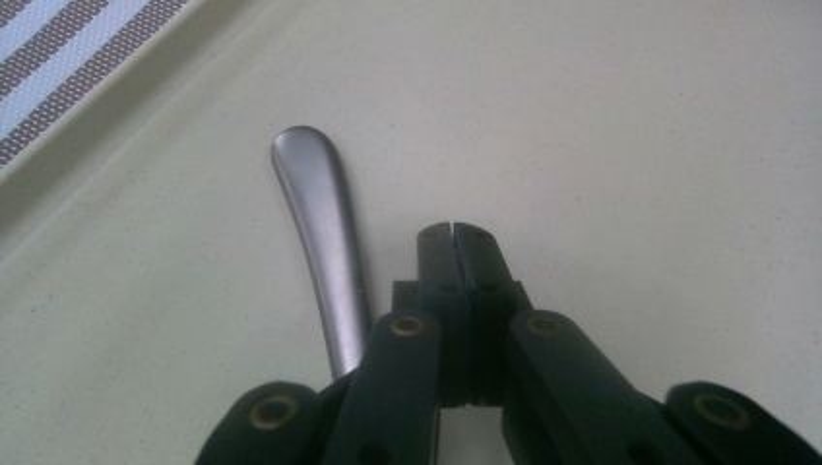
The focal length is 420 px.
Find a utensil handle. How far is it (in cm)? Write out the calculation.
Location: (320, 233)
Endpoints: (306, 255), (358, 241)
Apparent size = √((358 - 306)² + (255 - 241)²) = 54 px
Actual size ≈ 1.5 cm
Depth = focal length · actual size / apparent size = 420 · 1.5 / 54 = 11.7 cm
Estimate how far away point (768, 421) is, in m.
0.054
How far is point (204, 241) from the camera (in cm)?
11.7
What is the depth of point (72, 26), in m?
0.142
